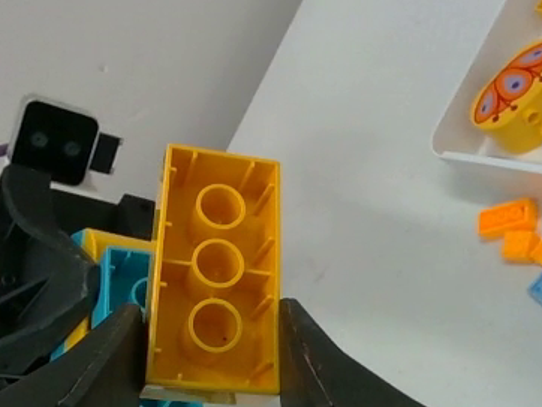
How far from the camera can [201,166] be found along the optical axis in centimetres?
15.6

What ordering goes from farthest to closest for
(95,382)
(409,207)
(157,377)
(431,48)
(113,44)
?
(113,44) → (431,48) → (409,207) → (157,377) → (95,382)

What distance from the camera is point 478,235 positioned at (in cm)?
37.0

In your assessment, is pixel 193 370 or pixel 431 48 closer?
pixel 193 370

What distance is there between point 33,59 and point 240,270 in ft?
2.023

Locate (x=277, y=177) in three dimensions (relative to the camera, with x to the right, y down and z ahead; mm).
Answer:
(2, -7, 156)

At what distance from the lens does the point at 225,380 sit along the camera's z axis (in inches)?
5.23

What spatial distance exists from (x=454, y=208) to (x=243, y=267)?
0.284m

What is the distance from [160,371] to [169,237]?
34 mm

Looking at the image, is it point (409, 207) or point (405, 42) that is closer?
point (409, 207)

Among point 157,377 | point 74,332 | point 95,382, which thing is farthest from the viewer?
point 74,332

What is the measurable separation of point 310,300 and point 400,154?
133mm

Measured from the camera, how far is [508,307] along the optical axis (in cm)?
33.2

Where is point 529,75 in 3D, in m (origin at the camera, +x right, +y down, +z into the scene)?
(0.148, -0.073, 0.352)

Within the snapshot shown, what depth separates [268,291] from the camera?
145mm

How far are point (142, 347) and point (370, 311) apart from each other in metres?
0.300

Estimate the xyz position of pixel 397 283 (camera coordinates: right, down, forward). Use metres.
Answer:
(0.085, 0.055, 0.405)

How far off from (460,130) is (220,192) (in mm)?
270

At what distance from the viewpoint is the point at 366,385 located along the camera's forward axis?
90mm

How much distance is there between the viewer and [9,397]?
0.276ft

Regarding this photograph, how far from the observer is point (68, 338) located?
21.6 centimetres

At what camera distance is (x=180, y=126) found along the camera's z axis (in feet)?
2.527

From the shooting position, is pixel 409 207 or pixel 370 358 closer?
pixel 370 358
